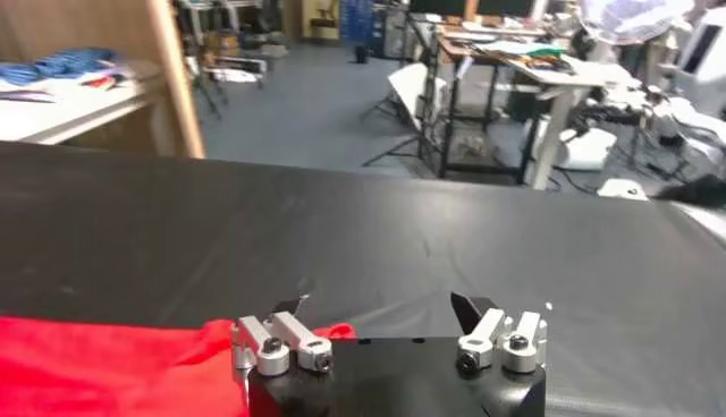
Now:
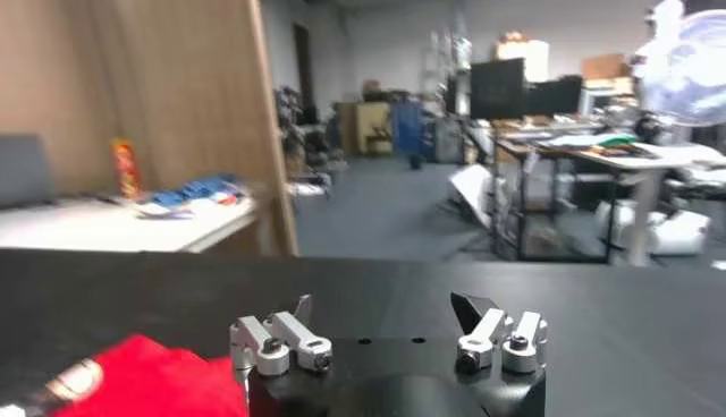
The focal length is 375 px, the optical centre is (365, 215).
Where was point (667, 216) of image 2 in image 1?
[577, 134]
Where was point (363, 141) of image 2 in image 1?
[307, 24]
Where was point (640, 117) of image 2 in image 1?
[579, 28]
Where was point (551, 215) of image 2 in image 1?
[485, 124]
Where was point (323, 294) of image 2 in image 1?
[169, 200]
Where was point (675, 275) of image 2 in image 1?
[529, 198]
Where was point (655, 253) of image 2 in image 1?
[563, 167]
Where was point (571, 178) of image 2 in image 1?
[509, 87]
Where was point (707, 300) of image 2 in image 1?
[543, 224]
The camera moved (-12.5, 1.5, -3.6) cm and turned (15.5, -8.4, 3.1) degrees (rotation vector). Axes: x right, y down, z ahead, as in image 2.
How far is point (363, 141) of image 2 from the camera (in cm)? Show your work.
In image 1: (307, 24)
Lens distortion: small
Corrected for the turn = (307, 24) rotated by (-15.5, 8.4, -3.1) degrees = (359, 142)
Shift in x = 359 - 363 = -4 px, too small to triangulate
Depth ≈ 724.5 cm
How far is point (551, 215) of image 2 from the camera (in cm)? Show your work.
In image 1: (485, 124)
Lens distortion: small
Corrected for the turn = (485, 124) rotated by (-15.5, 8.4, -3.1) degrees = (542, 217)
Shift in x = 542 - 551 = -9 px, too small to triangulate
Depth ≈ 325.5 cm
